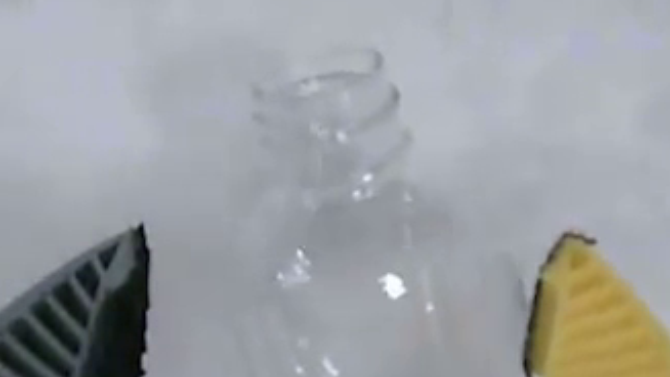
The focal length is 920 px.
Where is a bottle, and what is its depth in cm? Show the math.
Location: (361, 371)
Edge pixels: (251, 376), (456, 312)
Size in pixels = √((456 − 251)² + (376 − 312)²) = 215 px
Real size ≈ 3.9 cm
Distance = focal length × real size ÷ size in pixels = 920 × 3.9 ÷ 215 = 16.7 cm
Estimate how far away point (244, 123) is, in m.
0.154
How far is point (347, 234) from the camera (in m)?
0.159
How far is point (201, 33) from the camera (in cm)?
14.9
